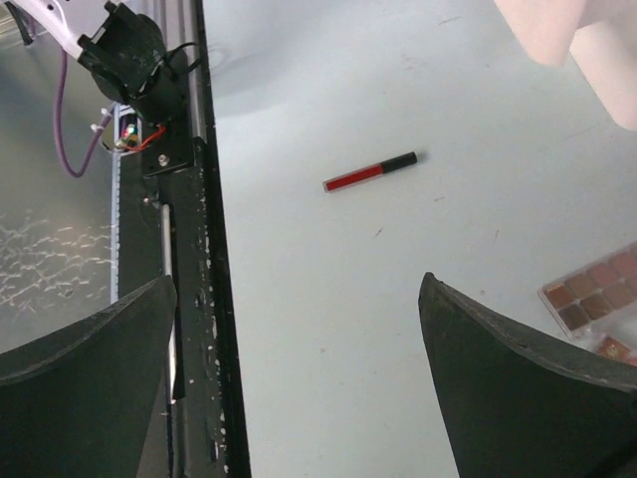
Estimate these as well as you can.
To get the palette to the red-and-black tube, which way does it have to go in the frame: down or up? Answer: up
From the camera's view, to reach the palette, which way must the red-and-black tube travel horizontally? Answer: right
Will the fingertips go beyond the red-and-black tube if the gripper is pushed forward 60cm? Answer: yes
